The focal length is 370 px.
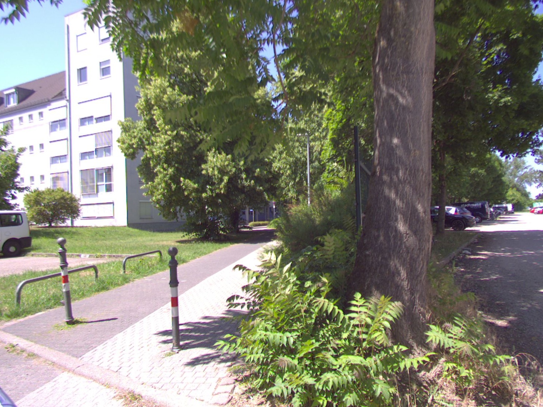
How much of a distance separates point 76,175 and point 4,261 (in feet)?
73.1

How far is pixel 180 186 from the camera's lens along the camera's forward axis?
17.9 m

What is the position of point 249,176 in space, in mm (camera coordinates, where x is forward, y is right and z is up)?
(18924, -1109, 1358)

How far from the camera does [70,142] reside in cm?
3527

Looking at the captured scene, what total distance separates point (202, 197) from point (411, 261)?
12218 mm

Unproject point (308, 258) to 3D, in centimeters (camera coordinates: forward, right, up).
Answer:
(528, 53, -77)

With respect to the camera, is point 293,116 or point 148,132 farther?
point 148,132

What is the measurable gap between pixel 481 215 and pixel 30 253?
1365 inches

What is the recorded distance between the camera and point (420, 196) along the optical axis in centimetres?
272

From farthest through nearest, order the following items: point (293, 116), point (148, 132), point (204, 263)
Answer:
point (148, 132), point (204, 263), point (293, 116)

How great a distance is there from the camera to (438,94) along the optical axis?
282cm

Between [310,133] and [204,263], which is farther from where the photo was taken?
[204,263]

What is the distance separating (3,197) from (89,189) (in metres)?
13.0

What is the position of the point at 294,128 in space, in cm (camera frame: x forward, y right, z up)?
(393, 25, 78)

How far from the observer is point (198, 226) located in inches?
798

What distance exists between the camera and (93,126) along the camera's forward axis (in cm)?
3405

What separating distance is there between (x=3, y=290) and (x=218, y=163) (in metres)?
10.6

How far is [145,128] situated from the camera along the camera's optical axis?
19.5 meters

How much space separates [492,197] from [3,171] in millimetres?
83401

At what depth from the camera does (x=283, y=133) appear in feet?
12.6

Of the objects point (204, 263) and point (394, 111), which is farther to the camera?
point (204, 263)

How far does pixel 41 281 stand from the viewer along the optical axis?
759 cm

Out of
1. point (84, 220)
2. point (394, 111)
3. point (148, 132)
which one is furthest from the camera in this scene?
point (84, 220)
